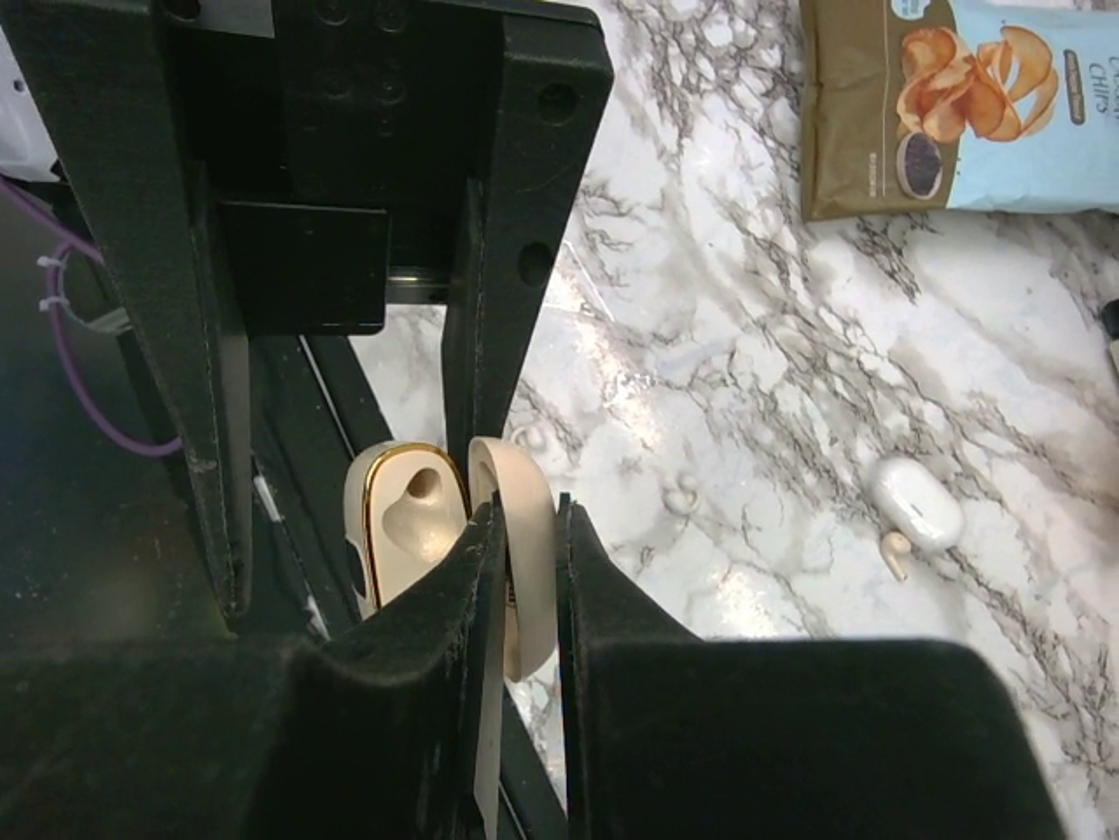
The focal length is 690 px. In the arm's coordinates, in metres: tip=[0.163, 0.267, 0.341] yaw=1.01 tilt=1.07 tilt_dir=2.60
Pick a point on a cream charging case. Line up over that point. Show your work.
Cream charging case: at (502, 468)
Spot straight below the gripper: (536, 514)
Offset right in the image ≈ -0.007 m
Offset up in the image ≈ 0.009 m
Image right, in the arm's axes = (cos(yaw), sin(yaw)) = (cos(1.01), sin(1.01)) = (0.532, 0.847)
Image up, in the arm's axes = (-sin(yaw), cos(yaw)) = (-0.847, 0.532)
Move = offset right × image right + offset up × image up = -0.007 × (0.532, 0.847) + 0.009 × (-0.847, 0.532) = (-0.011, -0.001) m
Target = tip + move = (0.163, 0.267) + (-0.011, -0.001) = (0.152, 0.266) m
Distance to move = √((-0.011)² + (-0.001)²) = 0.011 m
Lined up already (within 0.02 m)? 0.011 < 0.02, so yes
